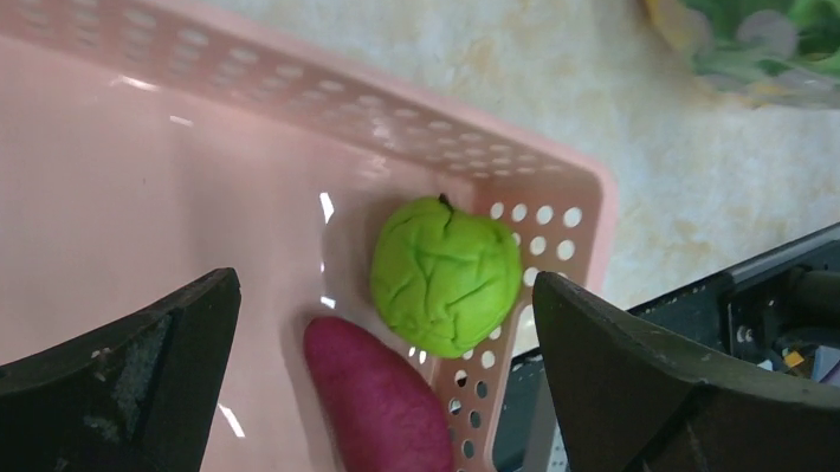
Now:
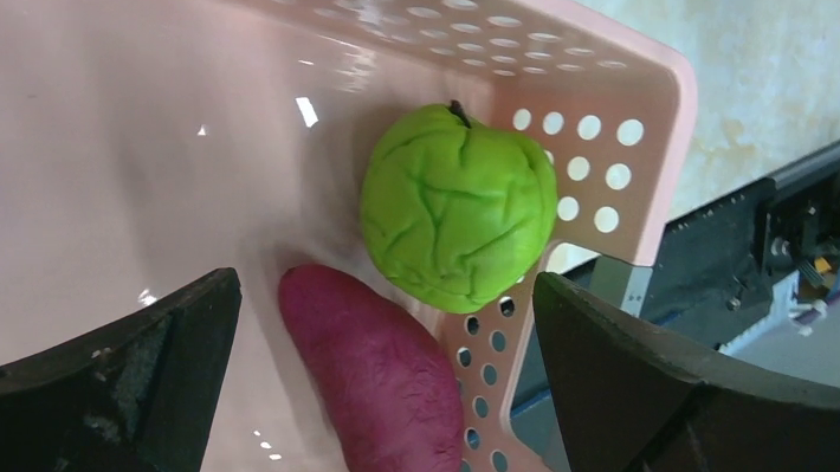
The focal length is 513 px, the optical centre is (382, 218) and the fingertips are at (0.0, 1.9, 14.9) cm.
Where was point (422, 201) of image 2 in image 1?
[417, 263]
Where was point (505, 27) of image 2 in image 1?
[473, 141]
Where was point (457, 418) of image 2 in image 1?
[446, 452]
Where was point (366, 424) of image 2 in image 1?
[370, 449]
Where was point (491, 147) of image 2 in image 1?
[468, 225]
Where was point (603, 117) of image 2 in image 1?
[554, 207]
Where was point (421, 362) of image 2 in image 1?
[417, 399]
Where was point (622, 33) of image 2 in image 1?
[556, 146]
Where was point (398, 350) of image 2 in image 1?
[398, 387]
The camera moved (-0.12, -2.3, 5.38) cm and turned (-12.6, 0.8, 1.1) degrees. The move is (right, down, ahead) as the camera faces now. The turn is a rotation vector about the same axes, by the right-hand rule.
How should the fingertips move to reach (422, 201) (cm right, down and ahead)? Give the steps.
In image 1: (417, 263)
Lens distortion: small
With the camera's turn undone = (417, 263) rotated by (12.6, -0.8, -1.1) degrees = (410, 149)
Parallax in y = 149 - 201 = -52 px
Pixels from centre = 149 - 218 = -69 px
Depth = (focal length * move down - pixels from centre * move ahead) / parallax = (513 * (-2.3) - (-69) * 5.38) / (-52) = (-1179.9 - (-371.22)) / (-52) = -808.68 / (-52) = 15.6 cm
Right of the camera = (x - centre x) * depth / focal length = (422 - 382) * 15.6 / 513 = 1.2 cm
Down from the camera = (y - centre y) * depth / focal length = (201 - 218) * 15.6 / 513 = -0.5 cm
From the fingertips = (right, down, depth) - fingertips = (1.2, -0.5, 15.6) - (0.0, 1.9, 14.9) = (1.2, -2.4, 0.7) cm
Between the fingers? no
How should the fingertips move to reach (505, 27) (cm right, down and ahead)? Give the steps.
In image 1: (473, 141)
Lens distortion: small
With the camera's turn undone = (473, 141) rotated by (12.6, -0.8, -1.1) degrees = (468, 18)
Parallax in x = 468 - 505 = -37 px
Pixels from centre = 468 - 382 = 86 px
Depth = (focal length * move right - pixels from centre * move ahead) / parallax = (513 * (-0.12) - 86 * 5.38) / (-37) = (-61.56 - 462.68) / (-37) = -524.24 / (-37) = 14.2 cm
Right of the camera = (x - centre x) * depth / focal length = (505 - 382) * 14.2 / 513 = 3.4 cm
Down from the camera = (y - centre y) * depth / focal length = (27 - 218) * 14.2 / 513 = -5.3 cm
From the fingertips = (right, down, depth) - fingertips = (3.4, -5.3, 14.2) - (0.0, 1.9, 14.9) = (3.4, -7.2, -0.7) cm
Between the fingers? no
